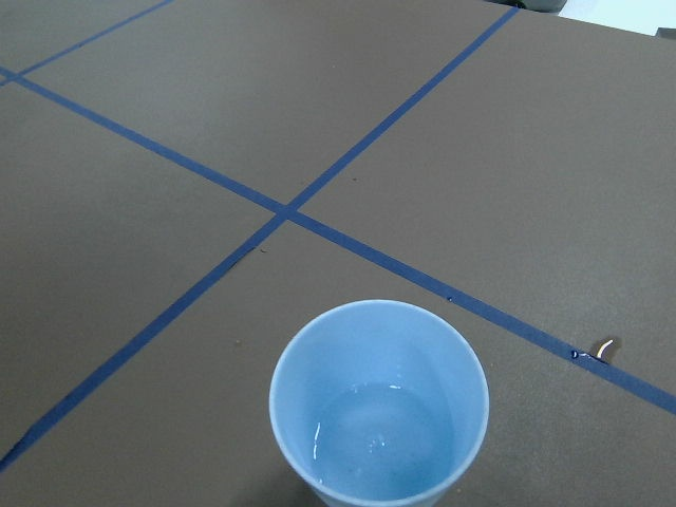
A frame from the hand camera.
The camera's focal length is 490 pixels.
| more distant of the spot at pixel (505, 402) / the spot at pixel (225, 150) | the spot at pixel (225, 150) |
| the spot at pixel (416, 273) vs the spot at pixel (182, 389) farther | the spot at pixel (416, 273) |
| the spot at pixel (351, 204) camera range | 0.358 m |
| camera distance the spot at pixel (130, 207) minus the spot at pixel (489, 262) | 0.058 m |
